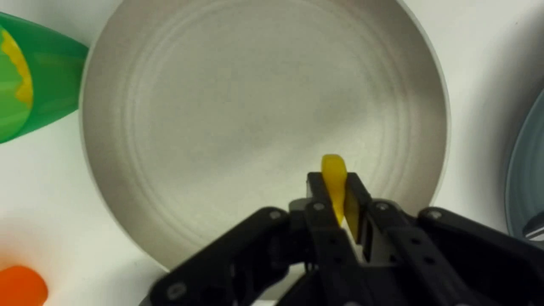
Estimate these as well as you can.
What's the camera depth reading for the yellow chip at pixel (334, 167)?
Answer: 166 millimetres
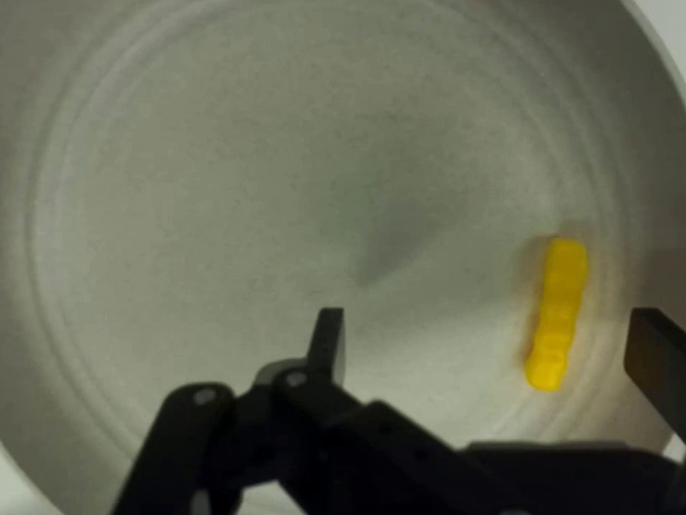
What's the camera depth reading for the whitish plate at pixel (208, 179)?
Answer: 194 millimetres
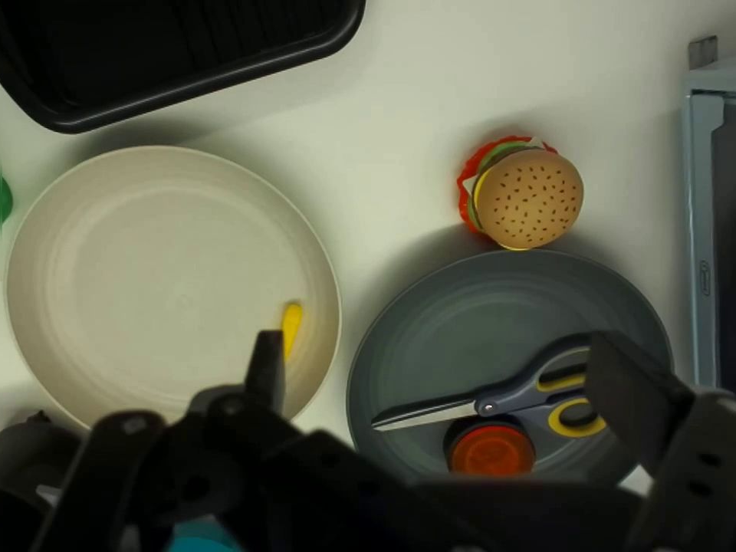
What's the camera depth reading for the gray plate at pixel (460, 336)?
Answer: 457 millimetres
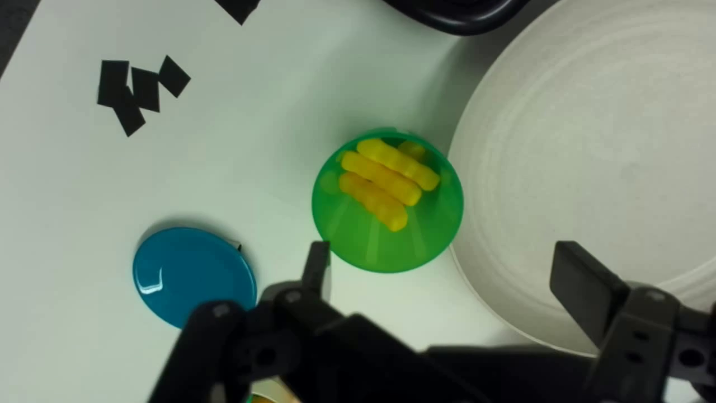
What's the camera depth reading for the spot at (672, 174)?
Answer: 266 millimetres
